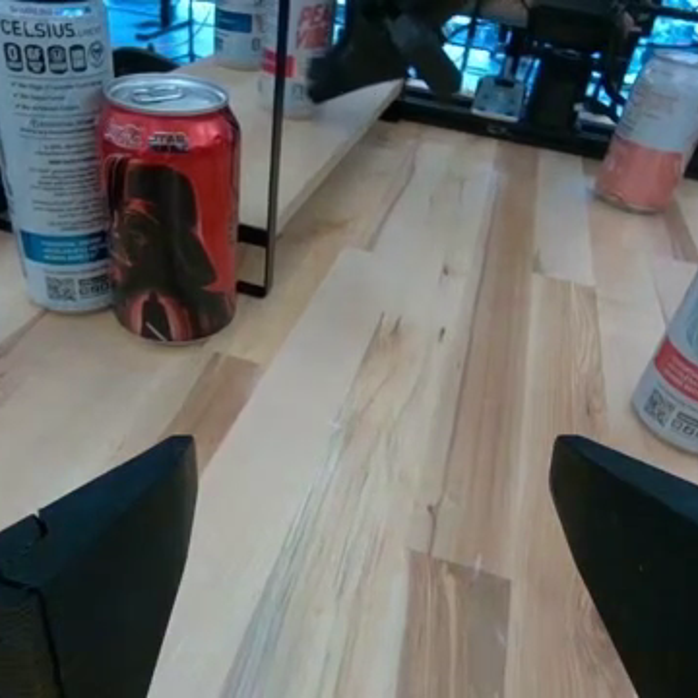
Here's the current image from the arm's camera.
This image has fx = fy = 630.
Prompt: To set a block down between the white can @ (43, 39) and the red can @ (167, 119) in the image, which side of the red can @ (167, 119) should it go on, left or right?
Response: Left.

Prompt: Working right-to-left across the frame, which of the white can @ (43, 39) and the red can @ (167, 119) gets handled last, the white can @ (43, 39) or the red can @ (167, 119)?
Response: The white can.

